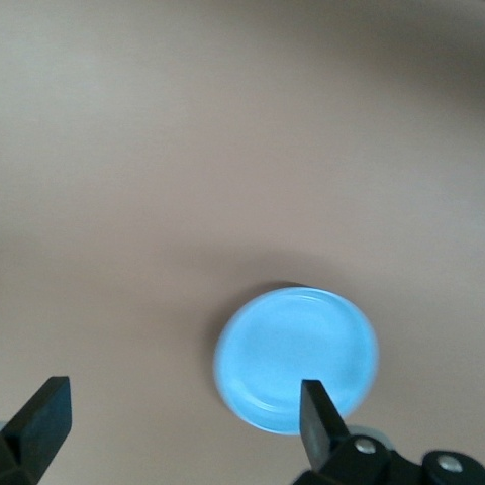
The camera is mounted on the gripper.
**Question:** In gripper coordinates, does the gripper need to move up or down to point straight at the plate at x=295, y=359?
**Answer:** down

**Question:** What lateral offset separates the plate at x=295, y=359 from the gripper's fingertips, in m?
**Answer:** right by 0.12 m

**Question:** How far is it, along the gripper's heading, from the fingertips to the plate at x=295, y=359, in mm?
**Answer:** around 324 mm

